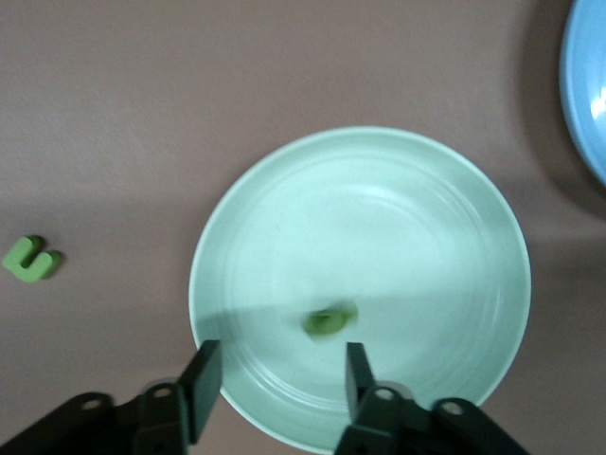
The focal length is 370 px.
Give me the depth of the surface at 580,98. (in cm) 20.4 cm
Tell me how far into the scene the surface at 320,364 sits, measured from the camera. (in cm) 23.6 cm
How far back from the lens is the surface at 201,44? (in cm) 21.1 cm
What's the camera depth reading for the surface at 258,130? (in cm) 22.0 cm
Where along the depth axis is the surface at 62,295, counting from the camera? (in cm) 23.2 cm
